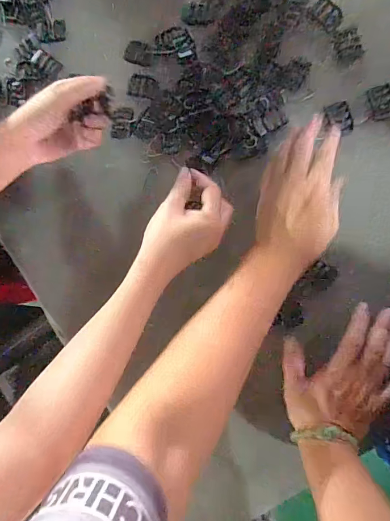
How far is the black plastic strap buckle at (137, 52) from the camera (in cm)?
47.4
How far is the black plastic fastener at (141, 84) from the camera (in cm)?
47.3
